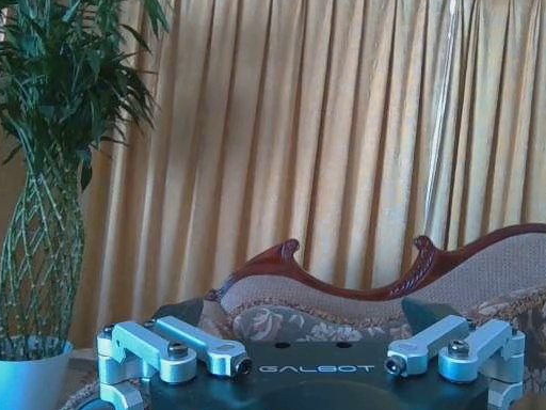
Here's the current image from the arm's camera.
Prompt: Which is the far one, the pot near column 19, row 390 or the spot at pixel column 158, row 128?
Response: spot at pixel column 158, row 128

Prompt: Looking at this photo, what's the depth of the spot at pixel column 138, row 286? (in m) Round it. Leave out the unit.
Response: 2.4

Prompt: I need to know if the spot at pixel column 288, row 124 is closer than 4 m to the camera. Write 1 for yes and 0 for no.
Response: 1

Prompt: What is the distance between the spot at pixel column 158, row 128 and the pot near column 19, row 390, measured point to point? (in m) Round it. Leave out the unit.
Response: 1.4

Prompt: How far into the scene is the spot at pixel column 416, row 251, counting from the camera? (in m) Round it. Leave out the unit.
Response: 2.3

